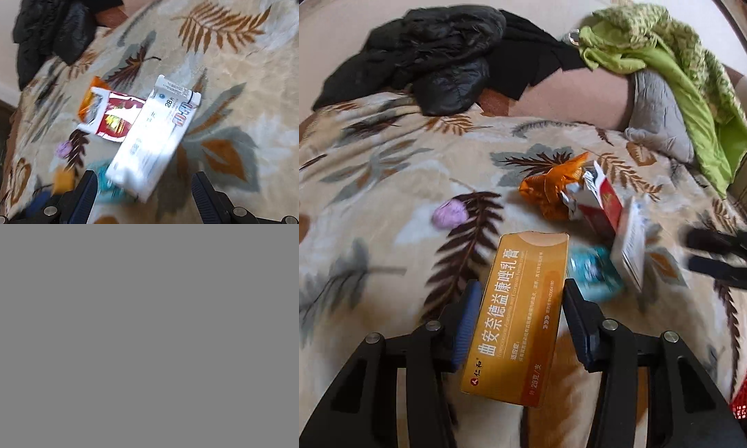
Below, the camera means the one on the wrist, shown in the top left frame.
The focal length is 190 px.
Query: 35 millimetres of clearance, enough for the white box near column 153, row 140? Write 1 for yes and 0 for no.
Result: 0
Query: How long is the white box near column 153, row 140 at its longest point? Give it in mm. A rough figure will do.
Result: Approximately 119 millimetres.
